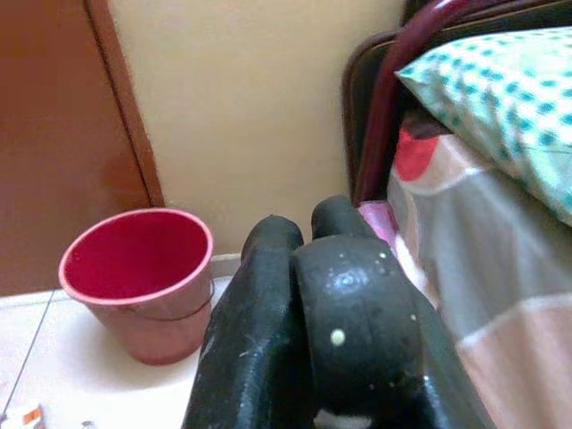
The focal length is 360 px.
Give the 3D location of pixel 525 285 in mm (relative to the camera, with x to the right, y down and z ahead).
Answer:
(254, 81, 390)

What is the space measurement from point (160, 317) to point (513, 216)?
24.84 inches

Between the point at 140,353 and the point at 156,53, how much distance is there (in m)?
0.63

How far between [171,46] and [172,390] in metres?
0.72

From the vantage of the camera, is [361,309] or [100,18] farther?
[100,18]

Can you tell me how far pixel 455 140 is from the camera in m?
0.52

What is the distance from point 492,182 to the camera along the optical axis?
45.1cm

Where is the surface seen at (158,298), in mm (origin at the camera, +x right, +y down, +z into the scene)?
(-236, 167, 687)

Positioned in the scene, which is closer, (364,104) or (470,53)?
(470,53)

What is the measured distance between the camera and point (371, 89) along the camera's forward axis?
694 millimetres

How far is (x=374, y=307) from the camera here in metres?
0.07

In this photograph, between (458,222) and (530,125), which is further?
(458,222)

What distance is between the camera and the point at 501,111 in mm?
422

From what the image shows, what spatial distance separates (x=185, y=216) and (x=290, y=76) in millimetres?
380

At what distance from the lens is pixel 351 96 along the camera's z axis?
717 mm

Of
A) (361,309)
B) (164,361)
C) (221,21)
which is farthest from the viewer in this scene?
(164,361)

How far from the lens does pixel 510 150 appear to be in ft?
1.33

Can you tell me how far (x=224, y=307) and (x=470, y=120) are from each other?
0.49m

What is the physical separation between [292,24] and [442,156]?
1.172ft

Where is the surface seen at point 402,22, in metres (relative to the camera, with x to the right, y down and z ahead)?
(0.214, -0.341, 0.676)

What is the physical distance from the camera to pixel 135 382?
2.741 feet

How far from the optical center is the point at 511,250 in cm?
40.9

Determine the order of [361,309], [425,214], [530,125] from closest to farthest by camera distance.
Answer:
[361,309] < [530,125] < [425,214]
